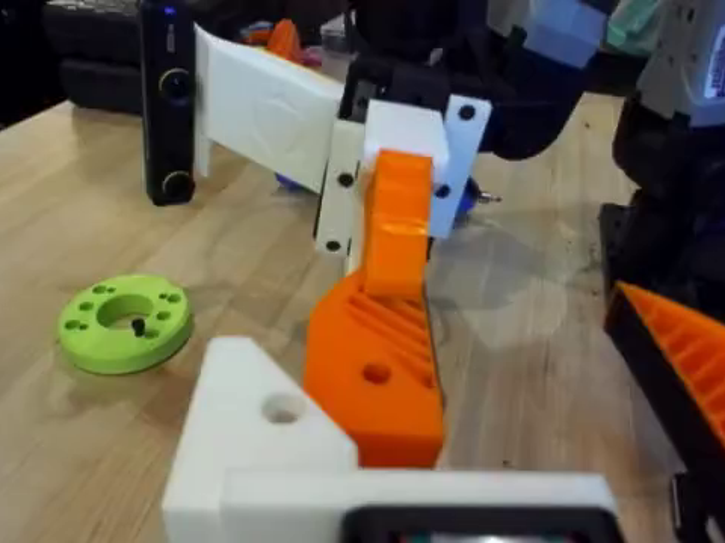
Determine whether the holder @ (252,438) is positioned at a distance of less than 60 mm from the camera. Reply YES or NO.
NO
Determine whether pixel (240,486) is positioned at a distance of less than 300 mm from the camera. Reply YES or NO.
YES
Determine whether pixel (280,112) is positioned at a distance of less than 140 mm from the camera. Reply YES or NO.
NO
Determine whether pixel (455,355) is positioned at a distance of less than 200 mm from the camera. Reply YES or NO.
NO
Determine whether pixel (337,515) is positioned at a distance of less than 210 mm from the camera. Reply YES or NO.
YES
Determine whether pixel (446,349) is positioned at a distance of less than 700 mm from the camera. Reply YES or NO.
YES
